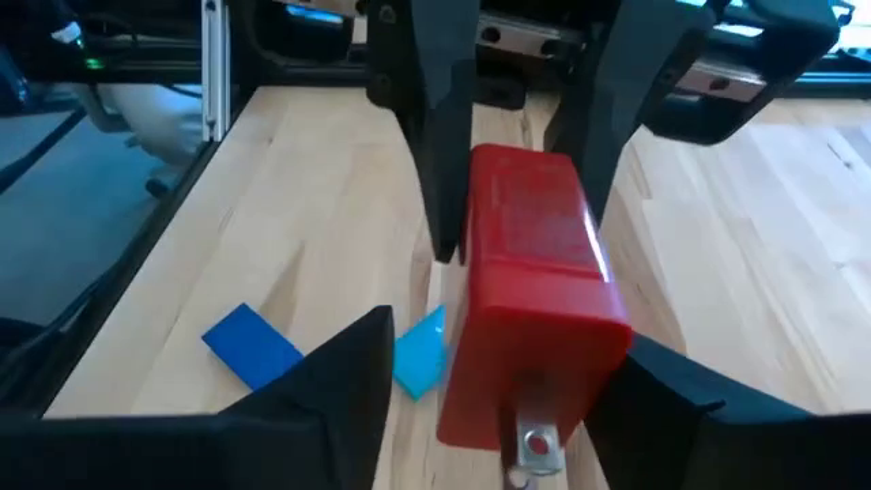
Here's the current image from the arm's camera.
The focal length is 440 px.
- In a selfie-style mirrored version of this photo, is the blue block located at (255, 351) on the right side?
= yes
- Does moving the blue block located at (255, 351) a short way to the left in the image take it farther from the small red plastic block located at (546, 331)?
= yes
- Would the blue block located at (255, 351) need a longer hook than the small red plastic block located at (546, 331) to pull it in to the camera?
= yes
